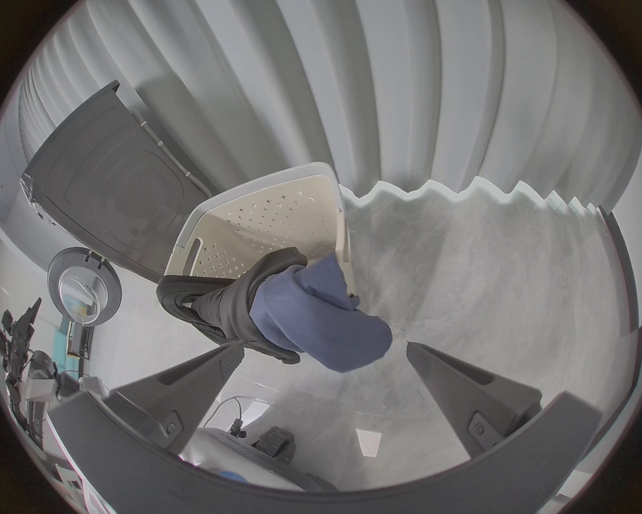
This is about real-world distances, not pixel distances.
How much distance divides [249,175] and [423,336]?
2.721 ft

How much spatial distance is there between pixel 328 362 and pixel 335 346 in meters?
0.026

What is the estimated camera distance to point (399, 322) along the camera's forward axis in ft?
1.456

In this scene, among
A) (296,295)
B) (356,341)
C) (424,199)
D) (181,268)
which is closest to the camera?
(296,295)

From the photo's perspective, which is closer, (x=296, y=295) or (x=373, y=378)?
(x=296, y=295)

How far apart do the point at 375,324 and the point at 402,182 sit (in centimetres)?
56.5

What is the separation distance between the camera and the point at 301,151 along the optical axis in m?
0.547

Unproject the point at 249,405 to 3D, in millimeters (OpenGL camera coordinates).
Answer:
(-235, -487, -435)

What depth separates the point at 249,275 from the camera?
0.235 m

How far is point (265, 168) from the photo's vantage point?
654mm

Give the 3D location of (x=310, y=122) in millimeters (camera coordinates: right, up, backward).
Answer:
(-36, 435, -476)

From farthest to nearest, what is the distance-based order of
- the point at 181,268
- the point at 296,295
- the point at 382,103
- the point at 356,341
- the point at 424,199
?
1. the point at 424,199
2. the point at 382,103
3. the point at 181,268
4. the point at 356,341
5. the point at 296,295

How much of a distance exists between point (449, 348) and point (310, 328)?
43.7 centimetres

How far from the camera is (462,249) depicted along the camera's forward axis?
0.479 meters

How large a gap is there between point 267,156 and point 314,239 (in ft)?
1.368

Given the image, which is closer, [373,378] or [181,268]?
[181,268]

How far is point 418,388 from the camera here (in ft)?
1.132

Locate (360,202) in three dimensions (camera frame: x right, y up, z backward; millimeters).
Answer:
(162, 227, -701)

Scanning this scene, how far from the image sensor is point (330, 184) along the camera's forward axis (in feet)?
0.973

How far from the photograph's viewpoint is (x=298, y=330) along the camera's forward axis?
0.570ft

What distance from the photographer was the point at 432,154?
19.54 inches

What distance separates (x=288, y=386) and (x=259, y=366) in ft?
0.385

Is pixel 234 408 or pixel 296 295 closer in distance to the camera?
pixel 296 295
